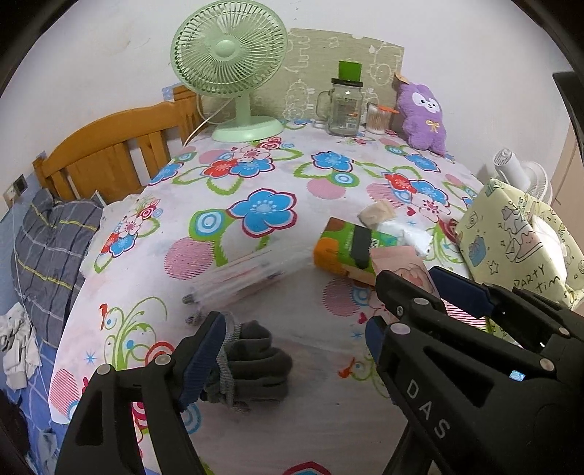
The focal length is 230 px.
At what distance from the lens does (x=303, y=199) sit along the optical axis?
0.280 meters

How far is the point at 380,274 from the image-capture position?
12.6 cm

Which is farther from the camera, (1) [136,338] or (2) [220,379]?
(1) [136,338]

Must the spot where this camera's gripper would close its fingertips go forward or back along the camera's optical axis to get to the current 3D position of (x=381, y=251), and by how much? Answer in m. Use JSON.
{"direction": "forward", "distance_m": 0.020}

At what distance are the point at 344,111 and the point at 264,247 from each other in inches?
15.38

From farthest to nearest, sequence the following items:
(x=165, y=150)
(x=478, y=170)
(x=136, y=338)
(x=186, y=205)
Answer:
(x=478, y=170) > (x=165, y=150) > (x=186, y=205) > (x=136, y=338)

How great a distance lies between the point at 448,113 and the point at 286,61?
526 mm

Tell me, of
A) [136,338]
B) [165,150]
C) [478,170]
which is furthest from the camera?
[478,170]

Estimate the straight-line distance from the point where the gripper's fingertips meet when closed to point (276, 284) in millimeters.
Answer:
66

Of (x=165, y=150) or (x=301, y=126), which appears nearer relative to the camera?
(x=301, y=126)

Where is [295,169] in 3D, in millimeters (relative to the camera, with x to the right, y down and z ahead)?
(2, -136, 338)

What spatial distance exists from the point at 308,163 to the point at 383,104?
40.1cm

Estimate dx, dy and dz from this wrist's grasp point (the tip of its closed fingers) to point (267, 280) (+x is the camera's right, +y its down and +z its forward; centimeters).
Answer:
(-2.2, -1.4, 5.3)

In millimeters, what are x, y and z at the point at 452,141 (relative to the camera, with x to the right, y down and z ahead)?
(549, -393, 562)

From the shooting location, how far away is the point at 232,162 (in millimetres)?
360

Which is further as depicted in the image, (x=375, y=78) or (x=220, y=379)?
(x=375, y=78)

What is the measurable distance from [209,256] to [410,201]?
0.276 m

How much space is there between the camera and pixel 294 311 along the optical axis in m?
0.177

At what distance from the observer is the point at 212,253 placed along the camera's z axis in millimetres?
217

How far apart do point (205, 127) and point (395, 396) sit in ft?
2.267

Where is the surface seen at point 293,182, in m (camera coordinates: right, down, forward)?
(-0.001, -0.104, 0.310)

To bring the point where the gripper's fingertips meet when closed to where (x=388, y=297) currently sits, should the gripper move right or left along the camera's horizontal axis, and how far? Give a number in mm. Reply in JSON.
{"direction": "right", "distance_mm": 49}

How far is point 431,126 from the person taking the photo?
422 mm

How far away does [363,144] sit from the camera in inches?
17.24

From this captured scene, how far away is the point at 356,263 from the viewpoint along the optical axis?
0.182m

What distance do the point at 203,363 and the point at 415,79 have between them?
2.510 feet

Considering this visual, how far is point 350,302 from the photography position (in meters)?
0.183
